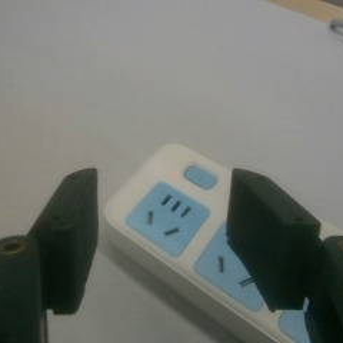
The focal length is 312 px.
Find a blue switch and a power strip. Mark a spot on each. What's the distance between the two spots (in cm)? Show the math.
Blue switch: at (199, 175), depth ≈ 18.1 cm
Power strip: at (192, 214), depth ≈ 16.4 cm
Gap across the image ≈ 2.2 cm
Depth gap = 18.1 - 16.4 = 1.7 cm
Total distance = √(gap across the image² + depth gap²) = √(2.2² + 1.7²) = 2.8 cm
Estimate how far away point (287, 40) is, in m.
0.315
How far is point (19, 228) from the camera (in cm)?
19.4
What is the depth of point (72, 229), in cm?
7.0
